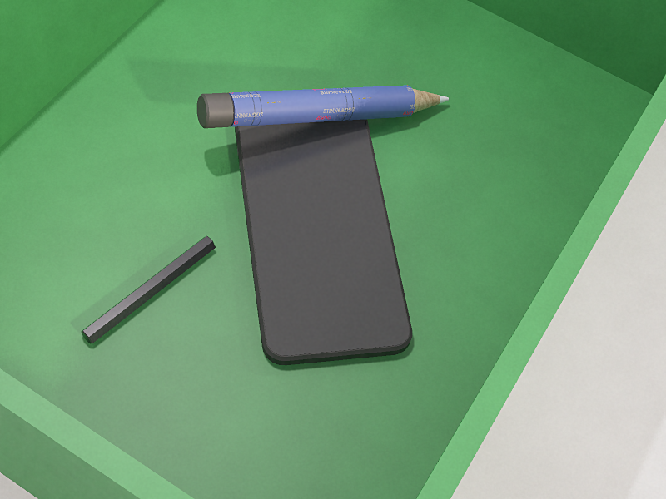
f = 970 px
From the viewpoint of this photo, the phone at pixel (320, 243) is 49.8 cm away.
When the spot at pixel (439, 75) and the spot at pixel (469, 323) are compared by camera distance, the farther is the spot at pixel (439, 75).
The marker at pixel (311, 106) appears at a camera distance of 51.5 cm.
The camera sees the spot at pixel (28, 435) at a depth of 33.6 cm.
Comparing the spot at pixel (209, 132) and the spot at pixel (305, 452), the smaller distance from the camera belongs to the spot at pixel (305, 452).
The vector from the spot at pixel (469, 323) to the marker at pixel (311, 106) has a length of 14.1 cm.
